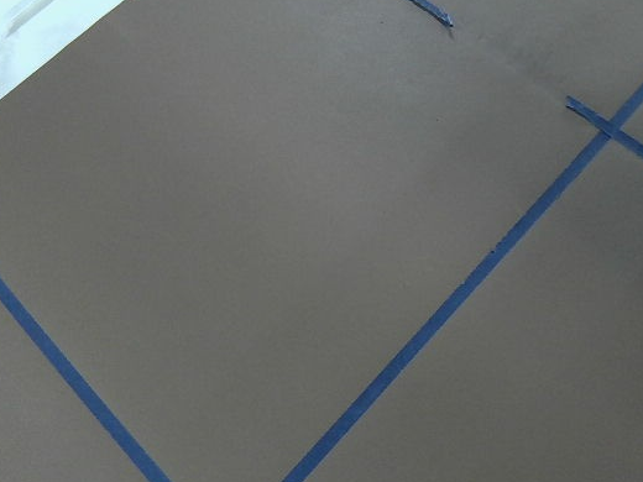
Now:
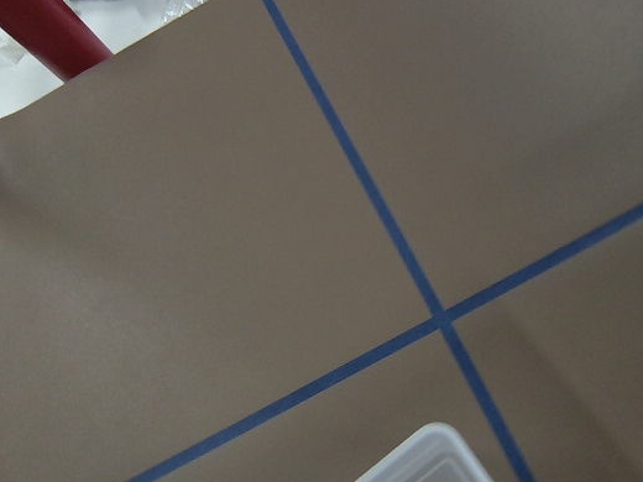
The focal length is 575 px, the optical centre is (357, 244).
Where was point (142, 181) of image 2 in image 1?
out of view
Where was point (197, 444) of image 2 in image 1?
out of view
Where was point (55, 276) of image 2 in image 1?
out of view
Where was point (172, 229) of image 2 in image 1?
out of view
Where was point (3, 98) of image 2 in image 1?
out of view
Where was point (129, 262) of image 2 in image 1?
out of view
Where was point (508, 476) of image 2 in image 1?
out of view
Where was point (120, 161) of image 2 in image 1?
out of view
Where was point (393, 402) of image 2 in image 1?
out of view
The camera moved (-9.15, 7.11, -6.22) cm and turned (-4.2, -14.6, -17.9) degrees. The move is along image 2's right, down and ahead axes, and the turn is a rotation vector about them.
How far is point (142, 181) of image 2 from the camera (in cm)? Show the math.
In image 1: out of view, so can't triangulate
Depth by eye: about 54.9 cm
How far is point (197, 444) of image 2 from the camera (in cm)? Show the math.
In image 1: out of view, so can't triangulate
Depth by eye: about 45.6 cm
